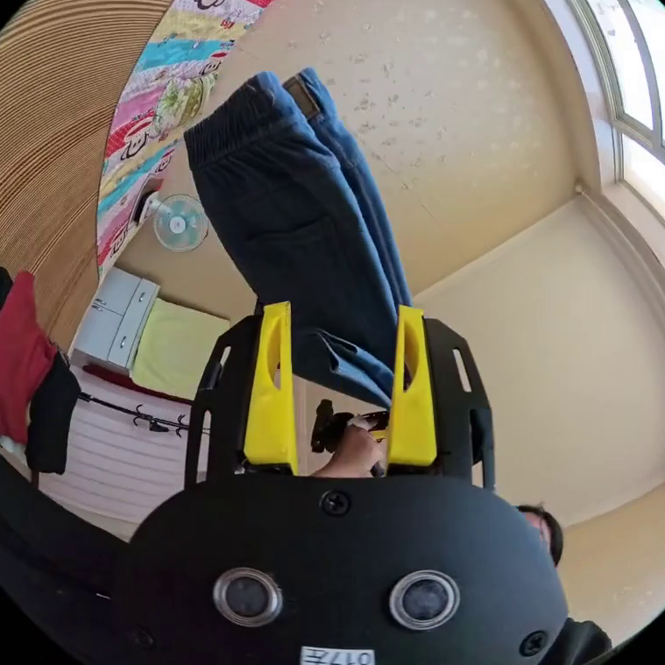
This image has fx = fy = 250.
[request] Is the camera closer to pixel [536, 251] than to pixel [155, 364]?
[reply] yes
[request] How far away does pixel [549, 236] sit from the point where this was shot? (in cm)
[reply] about 130cm
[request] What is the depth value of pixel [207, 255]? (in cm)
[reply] about 163cm
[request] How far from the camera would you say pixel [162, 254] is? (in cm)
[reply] about 156cm
